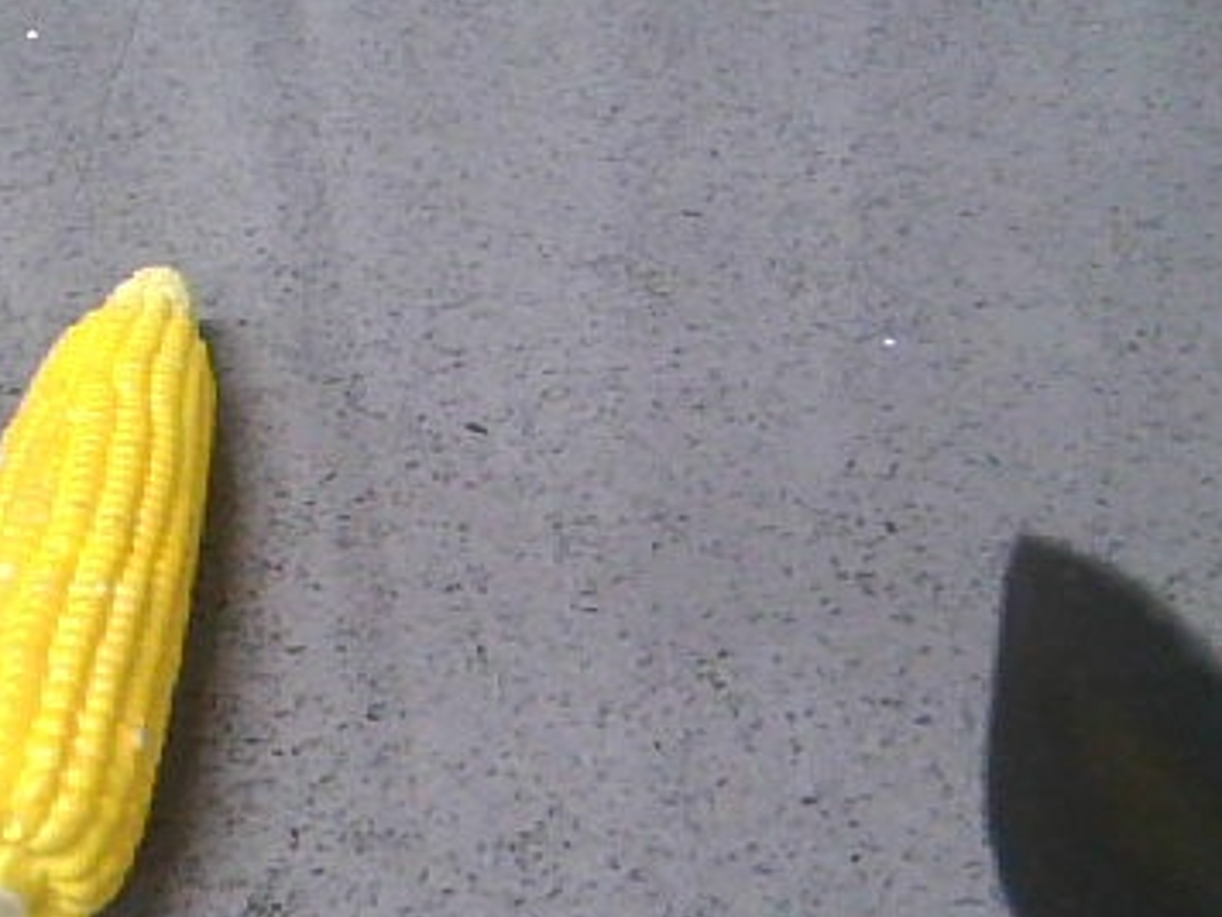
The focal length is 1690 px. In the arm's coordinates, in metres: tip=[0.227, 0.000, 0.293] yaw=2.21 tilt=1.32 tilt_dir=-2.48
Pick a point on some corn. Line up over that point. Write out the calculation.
Corn: pixel (63, 606)
Going straight down, the gripper lands: below the picture
Gap right in the picture ≈ -0.088 m
Gap up in the picture ≈ 0.149 m
Picture right, in the arm's axes = (cos(yaw), sin(yaw)) = (cos(2.21), sin(2.21)) = (-0.597, 0.803)
Picture up, in the arm's axes = (-sin(yaw), cos(yaw)) = (-0.803, -0.597)
Move = gap right × picture right + gap up × picture up = -0.088 × (-0.597, 0.803) + 0.149 × (-0.803, -0.597) = (-0.067, -0.160) m
New position = tip + move = (0.227, 0.000) + (-0.067, -0.160) = (0.160, -0.160) m
Distance to move = √((-0.067)² + (-0.160)²) = 0.173 m
Already lined up (within 0.02 m)? 0.173 ≥ 0.02, so no
